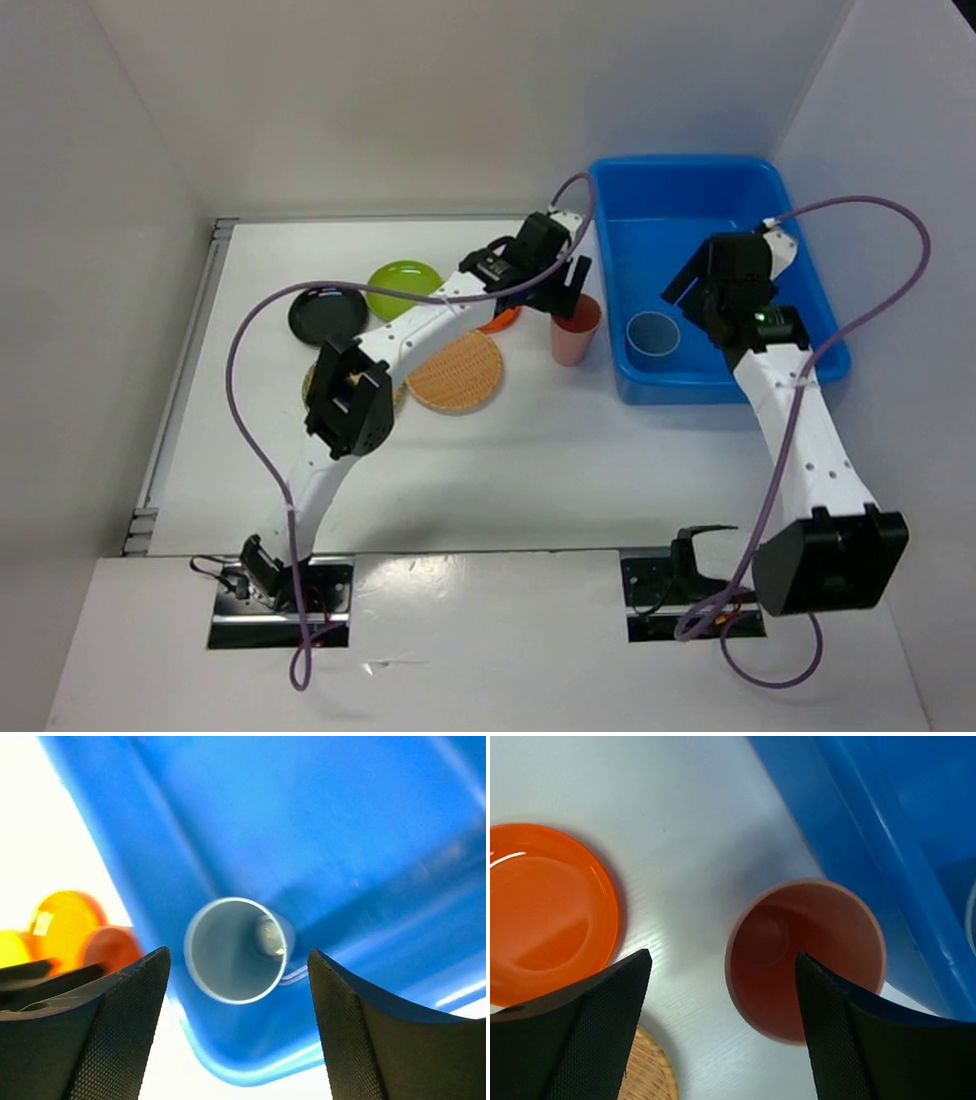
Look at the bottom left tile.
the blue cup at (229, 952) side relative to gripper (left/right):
left
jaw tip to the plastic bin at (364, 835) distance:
253 millimeters
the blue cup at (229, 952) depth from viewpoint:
304 millimeters
